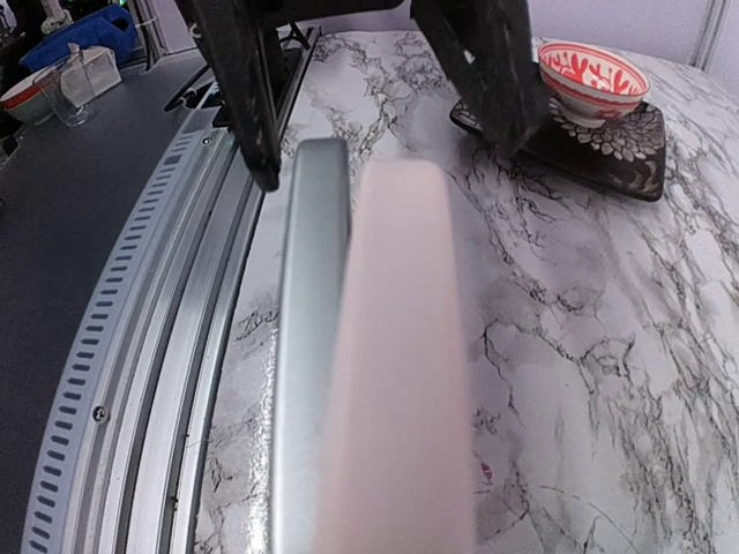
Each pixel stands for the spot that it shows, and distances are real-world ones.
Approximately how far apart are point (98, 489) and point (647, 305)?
1.197 ft

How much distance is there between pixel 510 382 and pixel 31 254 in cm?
42.7

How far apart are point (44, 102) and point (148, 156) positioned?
0.342 meters

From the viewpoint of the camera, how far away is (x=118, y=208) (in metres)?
0.324

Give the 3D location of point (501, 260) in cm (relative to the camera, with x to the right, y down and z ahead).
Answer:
(9.3, -0.9, 25.2)

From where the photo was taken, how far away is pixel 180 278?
0.267 metres

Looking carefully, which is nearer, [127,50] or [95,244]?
[95,244]

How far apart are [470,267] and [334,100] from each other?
25.2 cm

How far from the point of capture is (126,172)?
0.358 meters

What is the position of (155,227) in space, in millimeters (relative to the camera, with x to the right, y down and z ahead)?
(-171, -39, 301)

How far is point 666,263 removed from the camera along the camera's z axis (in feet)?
0.783

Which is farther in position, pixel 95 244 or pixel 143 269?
pixel 95 244

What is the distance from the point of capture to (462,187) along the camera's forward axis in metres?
0.297

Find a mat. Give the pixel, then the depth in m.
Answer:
[612,143], 0.313 m

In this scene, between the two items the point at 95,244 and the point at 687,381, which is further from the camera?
the point at 95,244

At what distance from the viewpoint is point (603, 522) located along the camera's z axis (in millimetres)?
148

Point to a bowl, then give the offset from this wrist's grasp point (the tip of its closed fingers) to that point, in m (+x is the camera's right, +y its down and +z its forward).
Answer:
(591, 72), offset (0.246, -0.268, 0.244)

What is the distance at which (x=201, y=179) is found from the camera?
0.333 m

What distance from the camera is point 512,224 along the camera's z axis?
271 mm
